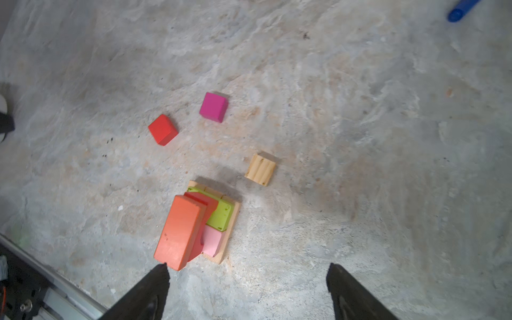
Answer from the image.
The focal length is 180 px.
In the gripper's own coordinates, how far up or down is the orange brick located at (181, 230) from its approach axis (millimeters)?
In the gripper's own frame, the vertical correction needed to align with the orange brick located at (181, 230) is 33 mm down.
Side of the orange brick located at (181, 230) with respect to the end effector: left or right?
Pretty sure it's left.
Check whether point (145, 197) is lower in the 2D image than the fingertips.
No.
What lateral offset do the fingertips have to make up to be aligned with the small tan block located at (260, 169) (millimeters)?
Something like 19 mm to the right.
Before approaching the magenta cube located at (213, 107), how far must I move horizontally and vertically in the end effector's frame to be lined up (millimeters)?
You'd move 42 mm to the left and 52 mm up.
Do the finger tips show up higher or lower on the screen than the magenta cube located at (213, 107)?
The finger tips are lower in the image.
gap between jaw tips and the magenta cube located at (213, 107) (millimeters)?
My estimate: 203 mm.
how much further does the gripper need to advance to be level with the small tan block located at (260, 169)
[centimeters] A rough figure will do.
Looks like 14 cm.
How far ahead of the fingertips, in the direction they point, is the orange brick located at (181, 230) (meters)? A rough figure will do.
Roughly 0.07 m.
